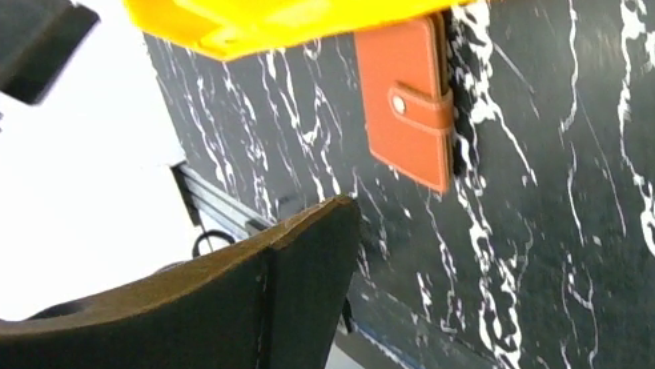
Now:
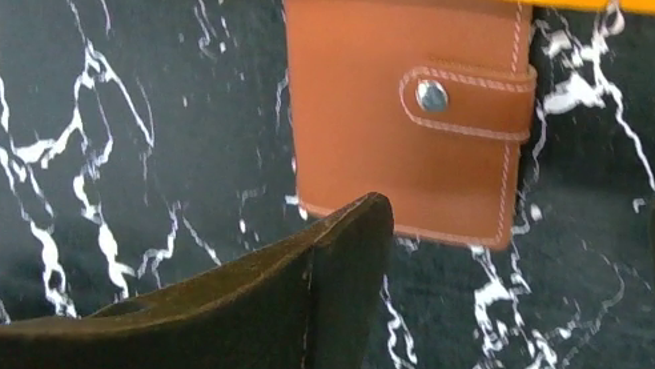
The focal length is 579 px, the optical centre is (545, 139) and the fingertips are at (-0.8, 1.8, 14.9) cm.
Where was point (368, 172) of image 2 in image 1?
[392, 147]
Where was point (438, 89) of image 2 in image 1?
[401, 102]
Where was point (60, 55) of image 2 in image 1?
[309, 89]
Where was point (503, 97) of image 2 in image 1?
[428, 109]
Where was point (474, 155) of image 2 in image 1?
[425, 139]
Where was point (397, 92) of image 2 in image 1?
[388, 102]
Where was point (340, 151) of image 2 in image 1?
[381, 135]
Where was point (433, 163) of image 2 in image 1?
[411, 142]
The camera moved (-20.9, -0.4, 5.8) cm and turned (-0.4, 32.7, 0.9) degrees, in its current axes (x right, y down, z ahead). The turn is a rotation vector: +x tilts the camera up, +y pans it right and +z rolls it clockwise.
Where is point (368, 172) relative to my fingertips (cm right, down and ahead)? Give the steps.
Same point in image 1: (392, 147)
Lens distortion: small
With the camera's turn undone = (392, 147) rotated by (0.4, -32.7, -0.9) degrees = (-87, 152)
Disparity in x = -87 - 368 = -455 px
Pixels from centre = -87 - 545 = -632 px
Depth = (focal length * move right - pixels from centre * move ahead) / disparity = (579 * (-20.9) - (-632) * 5.8) / (-455) = (-12101.1 - (-3665.6)) / (-455) = -8435.5 / (-455) = 18.5 cm
Right of the camera = (x - centre x) * depth / focal length = (368 - 545) * 18.5 / 579 = -5.7 cm
Down from the camera = (y - centre y) * depth / focal length = (172 - 139) * 18.5 / 579 = 1.1 cm
From the fingertips = (right, down, depth) - fingertips = (-5.7, 1.1, 18.5) - (-0.8, 1.8, 14.9) = (-4.9, -0.7, 3.6) cm
Between the fingers? no
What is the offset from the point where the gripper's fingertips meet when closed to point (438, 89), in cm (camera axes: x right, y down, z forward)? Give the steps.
Same point in image 1: (401, 102)
Lens distortion: small
With the camera's turn undone = (401, 102) rotated by (0.4, -32.7, -0.9) degrees = (-70, 88)
Disparity in x = -70 - 438 = -508 px
Pixels from centre = -70 - 545 = -615 px
Depth = (focal length * move right - pixels from centre * move ahead) / disparity = (579 * (-20.9) - (-615) * 5.8) / (-508) = (-12101.1 - (-3567)) / (-508) = -8534.1 / (-508) = 16.8 cm
Right of the camera = (x - centre x) * depth / focal length = (438 - 545) * 16.8 / 579 = -3.1 cm
Down from the camera = (y - centre y) * depth / focal length = (89 - 139) * 16.8 / 579 = -1.5 cm
From the fingertips = (right, down, depth) - fingertips = (-3.1, -1.5, 16.8) - (-0.8, 1.8, 14.9) = (-2.3, -3.3, 1.9) cm
Between the fingers? no
